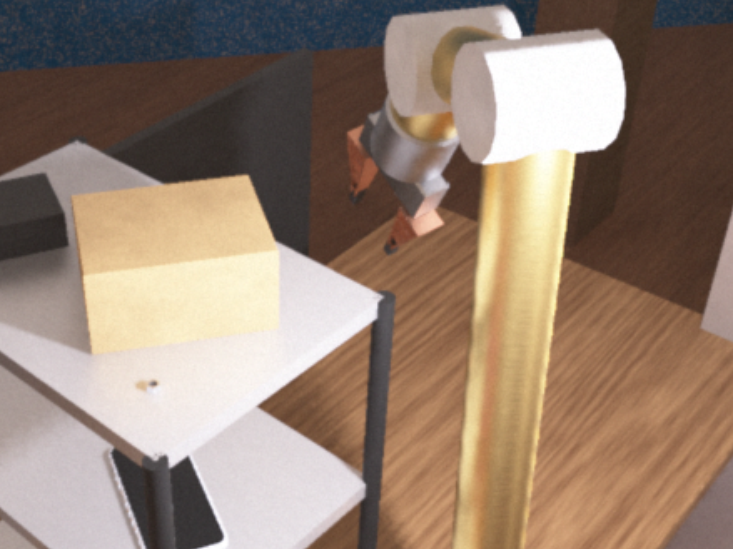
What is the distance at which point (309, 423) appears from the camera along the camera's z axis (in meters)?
1.409

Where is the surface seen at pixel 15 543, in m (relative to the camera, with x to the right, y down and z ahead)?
(-0.377, 0.290, 1.207)

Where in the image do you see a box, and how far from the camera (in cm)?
(176, 264), 81.4 cm

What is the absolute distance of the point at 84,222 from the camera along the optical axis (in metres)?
0.852

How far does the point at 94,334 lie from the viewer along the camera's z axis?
2.717 feet

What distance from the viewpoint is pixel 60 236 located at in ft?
3.093

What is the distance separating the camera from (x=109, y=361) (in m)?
0.834

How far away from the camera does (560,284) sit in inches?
65.81

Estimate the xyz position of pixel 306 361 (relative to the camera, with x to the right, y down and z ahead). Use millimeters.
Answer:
(-45, 65, 859)

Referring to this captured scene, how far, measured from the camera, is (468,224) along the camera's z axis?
1.790m

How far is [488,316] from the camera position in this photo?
0.831 meters
